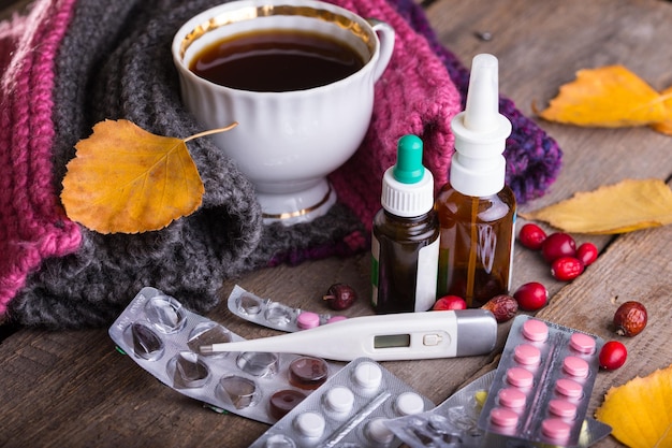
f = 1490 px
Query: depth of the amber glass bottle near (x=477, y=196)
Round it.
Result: 62 centimeters
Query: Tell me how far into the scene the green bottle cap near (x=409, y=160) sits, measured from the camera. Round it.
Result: 60 centimeters
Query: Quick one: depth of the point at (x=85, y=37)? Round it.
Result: 72 centimeters
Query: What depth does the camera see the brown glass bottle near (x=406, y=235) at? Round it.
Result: 62 centimeters
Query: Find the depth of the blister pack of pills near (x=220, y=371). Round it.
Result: 61 centimeters
